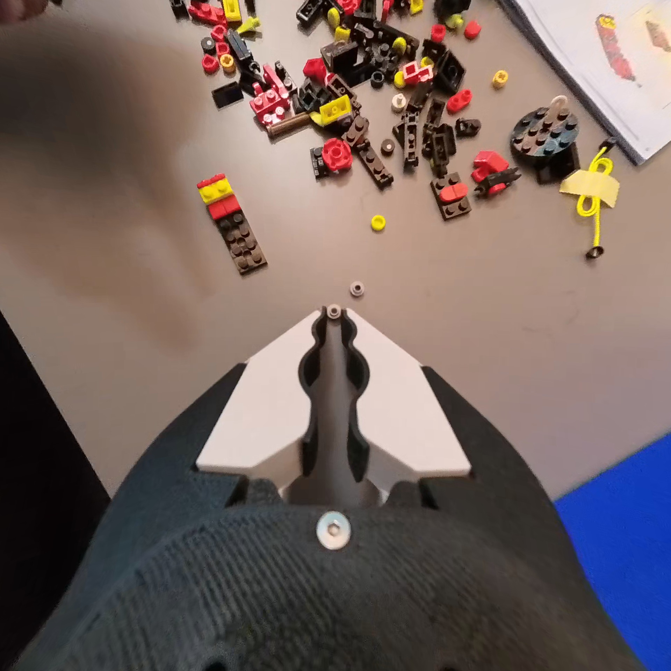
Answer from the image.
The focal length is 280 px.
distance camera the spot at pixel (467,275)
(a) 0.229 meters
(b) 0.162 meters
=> (b)
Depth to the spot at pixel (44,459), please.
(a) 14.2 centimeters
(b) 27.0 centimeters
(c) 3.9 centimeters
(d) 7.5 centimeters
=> (a)
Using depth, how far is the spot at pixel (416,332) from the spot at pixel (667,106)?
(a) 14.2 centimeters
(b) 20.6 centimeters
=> (b)
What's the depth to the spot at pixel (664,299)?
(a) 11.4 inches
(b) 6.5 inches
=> (b)
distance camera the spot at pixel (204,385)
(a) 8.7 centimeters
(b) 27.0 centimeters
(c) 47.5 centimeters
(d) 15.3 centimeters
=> (d)
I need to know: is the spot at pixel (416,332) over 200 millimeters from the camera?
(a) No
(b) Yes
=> (a)
